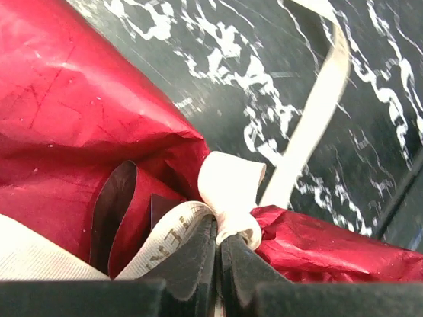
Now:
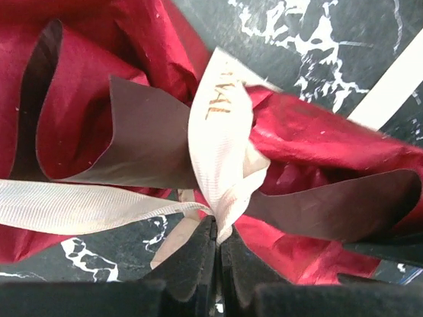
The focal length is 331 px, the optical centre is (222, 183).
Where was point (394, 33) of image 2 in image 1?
[312, 62]
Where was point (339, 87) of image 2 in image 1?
[282, 112]
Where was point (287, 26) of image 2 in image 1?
[227, 67]
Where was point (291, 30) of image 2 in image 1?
[231, 70]
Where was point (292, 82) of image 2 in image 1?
[241, 112]
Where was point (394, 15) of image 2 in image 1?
[308, 48]
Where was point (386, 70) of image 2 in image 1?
[315, 93]
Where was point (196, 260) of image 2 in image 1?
on the gripper
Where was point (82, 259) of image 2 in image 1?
out of view
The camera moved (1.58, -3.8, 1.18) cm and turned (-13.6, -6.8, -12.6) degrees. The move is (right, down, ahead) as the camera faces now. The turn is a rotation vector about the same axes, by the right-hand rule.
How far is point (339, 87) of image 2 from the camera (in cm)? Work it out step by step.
In image 1: (282, 112)
Lens distortion: small
Without the rotation = (282, 112) rotated by (13.6, 6.8, 12.6) degrees = (355, 42)
Disparity in y = 42 - 87 = -45 px
Pixels from centre = 42 - 183 = -141 px
Depth = (focal length · move down - pixels from centre · move ahead) / disparity = (331 · (-3.8) - (-141) · 1.18) / (-45) = (-1257.8 - (-166.38)) / (-45) = -1091.42 / (-45) = 24.3 cm
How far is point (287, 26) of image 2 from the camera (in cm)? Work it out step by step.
In image 1: (227, 67)
Lens distortion: small
Without the rotation = (227, 67) rotated by (13.6, 6.8, 12.6) degrees = (308, -24)
Disparity in y = -24 - 26 = -50 px
Pixels from centre = -24 - 183 = -207 px
Depth = (focal length · move down - pixels from centre · move ahead) / disparity = (331 · (-3.8) - (-207) · 1.18) / (-50) = (-1257.8 - (-244.26)) / (-50) = -1013.54 / (-50) = 20.3 cm
